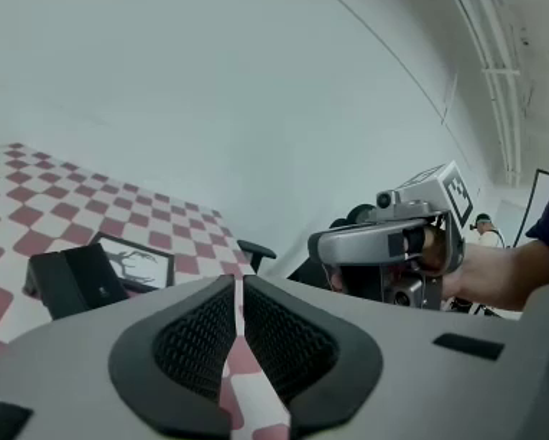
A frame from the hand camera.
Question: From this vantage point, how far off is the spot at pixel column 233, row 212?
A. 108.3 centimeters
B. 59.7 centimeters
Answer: A

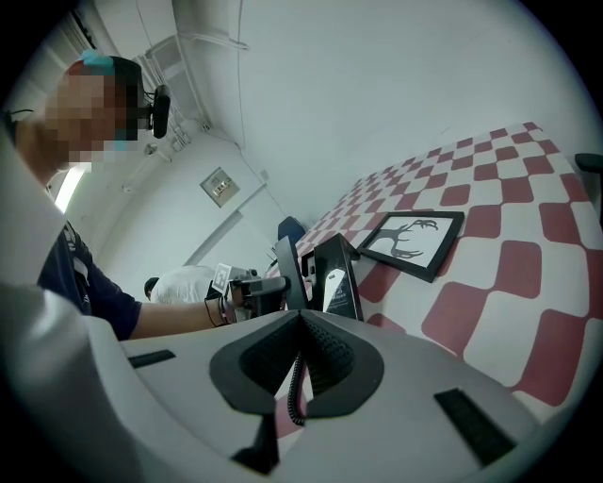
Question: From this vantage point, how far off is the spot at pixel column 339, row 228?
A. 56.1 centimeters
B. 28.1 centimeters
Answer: A

